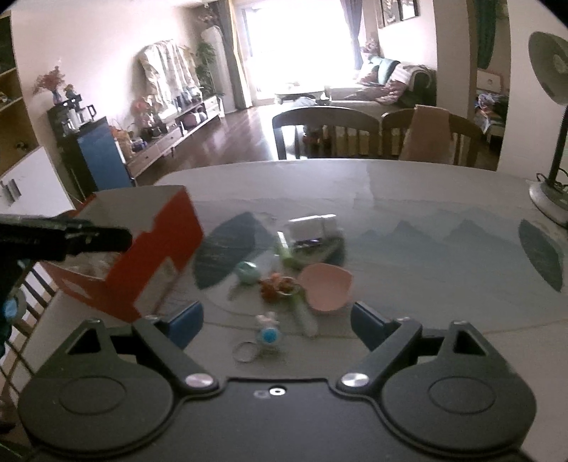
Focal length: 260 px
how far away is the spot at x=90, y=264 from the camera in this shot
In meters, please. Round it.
0.46 meters

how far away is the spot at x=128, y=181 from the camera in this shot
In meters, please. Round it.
2.23 meters

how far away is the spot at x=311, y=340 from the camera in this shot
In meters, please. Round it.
0.29 meters

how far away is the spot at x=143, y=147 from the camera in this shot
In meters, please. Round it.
2.48 meters

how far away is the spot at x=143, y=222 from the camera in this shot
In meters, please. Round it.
0.49 meters

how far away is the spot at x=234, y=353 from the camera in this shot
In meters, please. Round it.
0.29 meters

